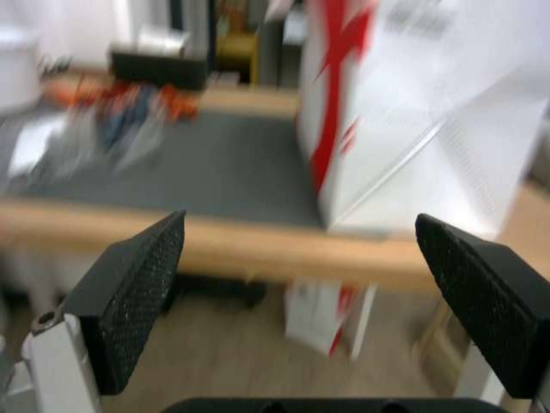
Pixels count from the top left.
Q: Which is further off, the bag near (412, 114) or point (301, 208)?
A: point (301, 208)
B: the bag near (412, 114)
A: A
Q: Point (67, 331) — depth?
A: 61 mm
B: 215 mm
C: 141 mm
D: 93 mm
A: A
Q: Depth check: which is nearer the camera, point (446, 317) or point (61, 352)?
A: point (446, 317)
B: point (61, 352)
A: B
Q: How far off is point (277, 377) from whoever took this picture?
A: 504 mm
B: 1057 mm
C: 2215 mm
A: B
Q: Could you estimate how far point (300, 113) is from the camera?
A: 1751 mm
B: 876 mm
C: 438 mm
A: C
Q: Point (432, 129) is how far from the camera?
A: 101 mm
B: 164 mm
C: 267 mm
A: C
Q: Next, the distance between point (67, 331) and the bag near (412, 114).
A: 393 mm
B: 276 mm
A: B
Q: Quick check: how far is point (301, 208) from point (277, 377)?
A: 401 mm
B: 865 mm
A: B
